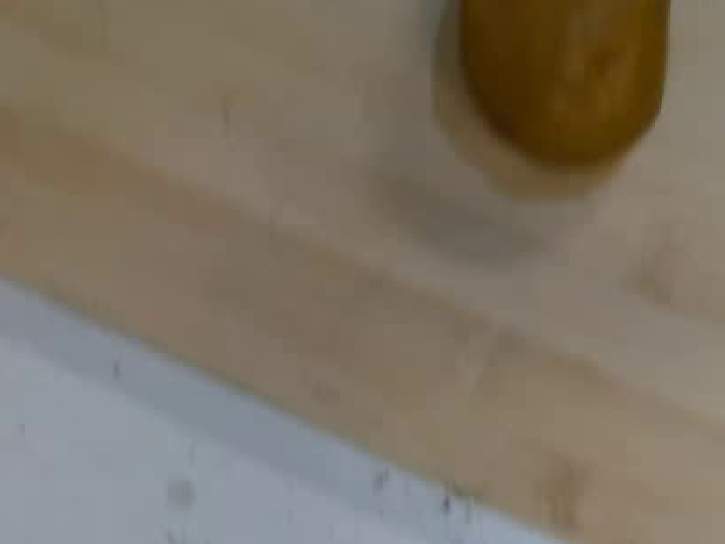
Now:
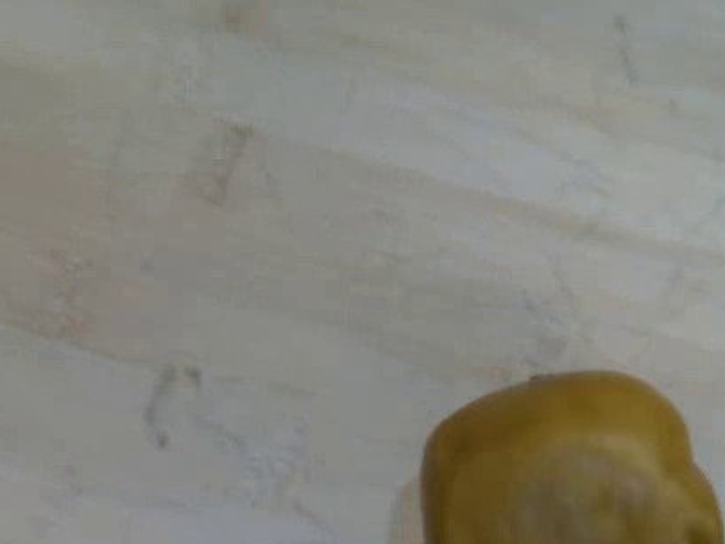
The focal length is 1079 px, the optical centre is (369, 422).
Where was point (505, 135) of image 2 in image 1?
out of view
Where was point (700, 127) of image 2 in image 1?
out of view
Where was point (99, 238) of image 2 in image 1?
out of view
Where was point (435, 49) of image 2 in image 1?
out of view
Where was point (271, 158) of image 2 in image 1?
out of view
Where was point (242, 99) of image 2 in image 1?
out of view
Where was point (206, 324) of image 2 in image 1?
out of view
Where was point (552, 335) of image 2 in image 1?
out of view
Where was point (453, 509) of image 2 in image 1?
out of view
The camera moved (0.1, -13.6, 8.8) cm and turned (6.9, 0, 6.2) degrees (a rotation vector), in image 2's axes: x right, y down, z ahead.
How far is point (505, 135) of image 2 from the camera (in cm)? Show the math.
In image 1: out of view, so can't triangulate
Estimated depth ≈ 28.0 cm
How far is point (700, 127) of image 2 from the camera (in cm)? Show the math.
In image 1: out of view, so can't triangulate
Estimated depth ≈ 27.3 cm
